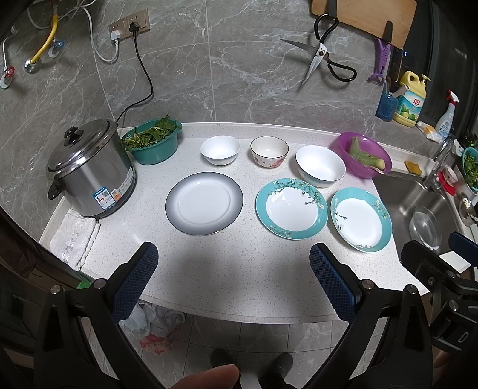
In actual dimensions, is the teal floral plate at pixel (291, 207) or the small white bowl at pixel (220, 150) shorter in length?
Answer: The small white bowl
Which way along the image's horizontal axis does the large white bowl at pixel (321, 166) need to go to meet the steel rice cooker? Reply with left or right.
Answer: Left
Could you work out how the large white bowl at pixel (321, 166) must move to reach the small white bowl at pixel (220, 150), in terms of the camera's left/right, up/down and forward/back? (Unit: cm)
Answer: Left by 31.2 centimetres, up by 5.0 centimetres, forward by 4.1 centimetres
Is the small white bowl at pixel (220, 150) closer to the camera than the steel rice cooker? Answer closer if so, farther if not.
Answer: Farther
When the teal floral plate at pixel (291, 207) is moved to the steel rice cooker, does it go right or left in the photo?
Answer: Left
